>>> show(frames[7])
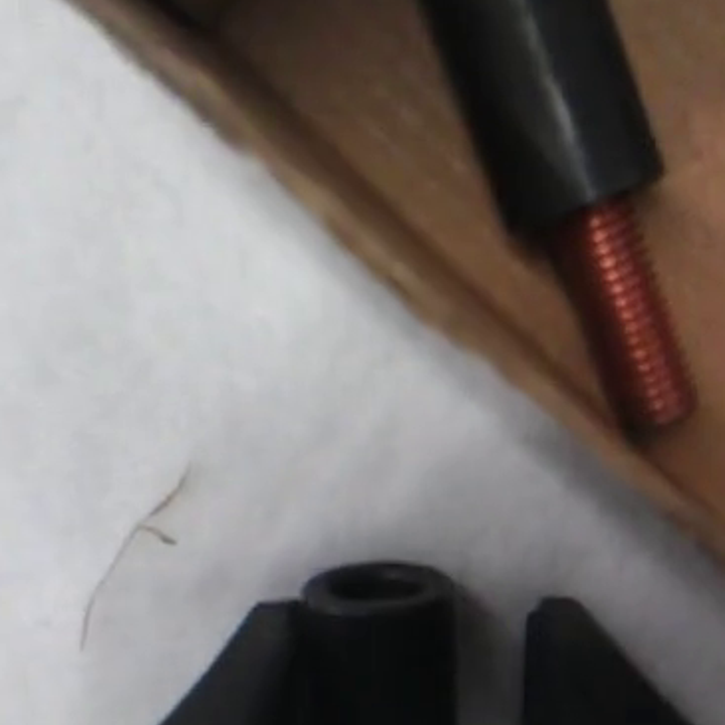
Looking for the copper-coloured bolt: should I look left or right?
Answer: right
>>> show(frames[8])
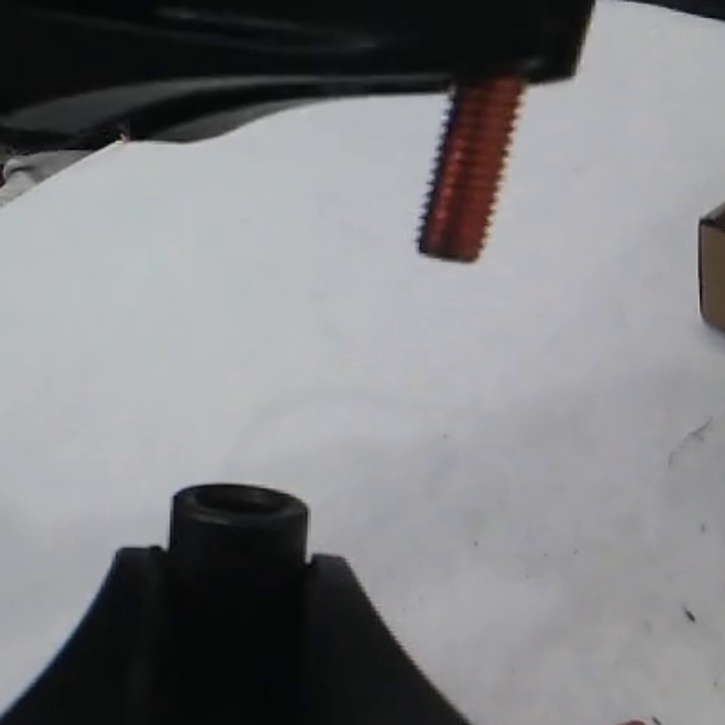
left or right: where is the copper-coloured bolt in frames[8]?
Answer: right
